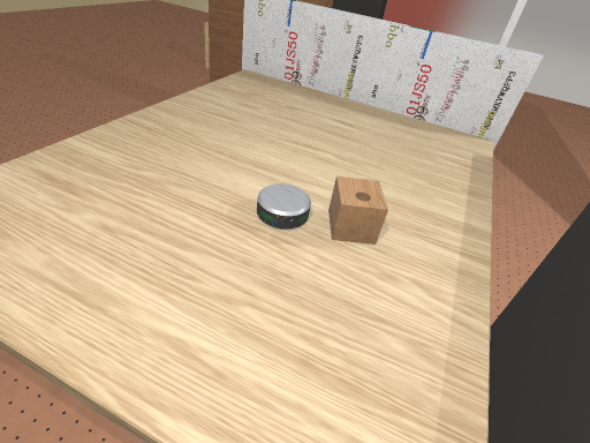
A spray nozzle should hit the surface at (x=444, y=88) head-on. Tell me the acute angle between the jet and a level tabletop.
0 degrees.

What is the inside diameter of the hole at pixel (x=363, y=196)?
2 cm.

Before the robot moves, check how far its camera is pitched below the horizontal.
38 degrees.

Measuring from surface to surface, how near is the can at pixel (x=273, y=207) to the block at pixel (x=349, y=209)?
4 cm.

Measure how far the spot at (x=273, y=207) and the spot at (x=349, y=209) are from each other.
11 cm.

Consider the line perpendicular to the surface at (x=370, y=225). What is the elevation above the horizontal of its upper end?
0 degrees.

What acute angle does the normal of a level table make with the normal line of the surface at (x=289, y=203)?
0 degrees.

